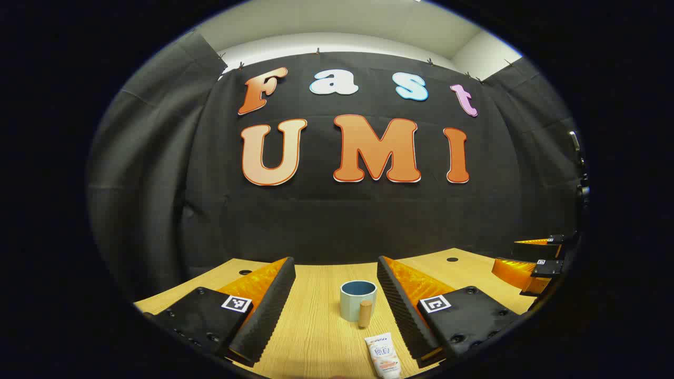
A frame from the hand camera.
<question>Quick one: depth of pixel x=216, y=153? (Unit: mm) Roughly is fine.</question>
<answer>704</answer>
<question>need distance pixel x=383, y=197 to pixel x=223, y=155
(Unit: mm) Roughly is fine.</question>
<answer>832</answer>
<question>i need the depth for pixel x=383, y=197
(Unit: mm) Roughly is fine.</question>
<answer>729</answer>
